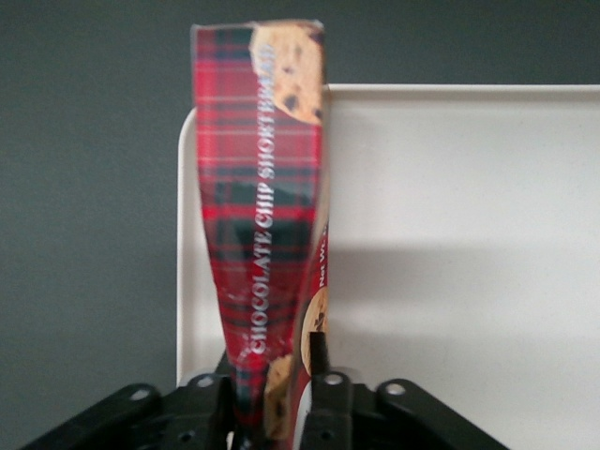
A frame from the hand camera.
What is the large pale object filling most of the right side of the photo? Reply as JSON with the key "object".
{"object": "tray"}
distance from camera to the cream-white tray at pixel (450, 235)? Answer in inches. Roughly is fine.
The camera is 7 inches from the cream-white tray at pixel (450, 235).
How long would a straight line from the cream-white tray at pixel (450, 235) to the red cookie box at pixel (263, 207) be? Answer in inches. Roughly is fine.
Approximately 5 inches.
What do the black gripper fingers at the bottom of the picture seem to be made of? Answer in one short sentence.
They seem to be made of black plastic, with metal screws.
Along the viewing direction, how far away is the red cookie box at pixel (263, 207)? Answer in inches. Roughly is fine.
The red cookie box at pixel (263, 207) sits about 3 inches away.
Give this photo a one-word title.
Shortbread
